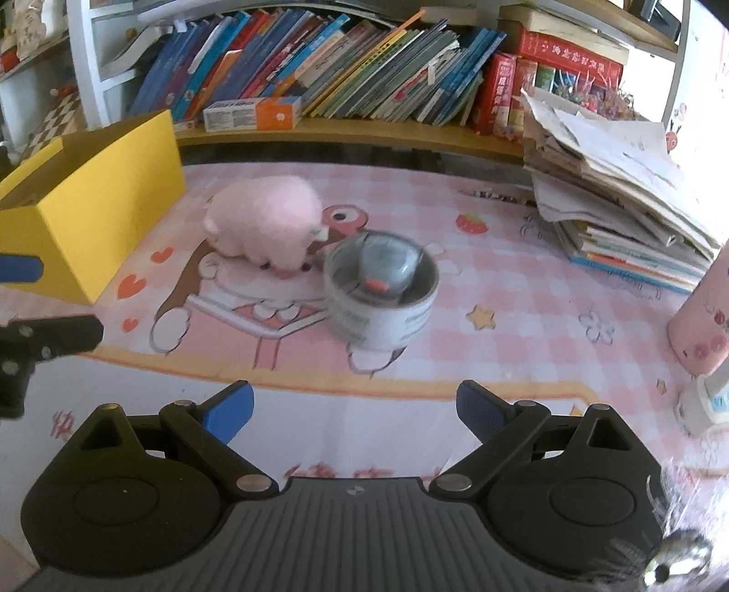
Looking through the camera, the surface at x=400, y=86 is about 17 inches away.
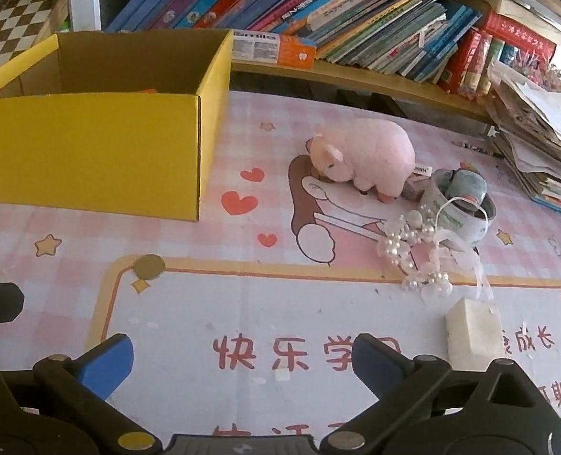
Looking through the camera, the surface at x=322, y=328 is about 10 inches away.
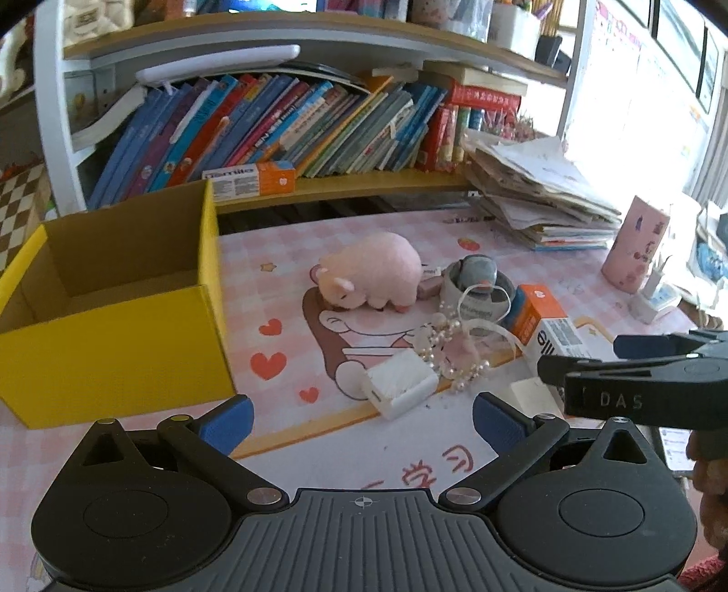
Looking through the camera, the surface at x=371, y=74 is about 21 inches away.
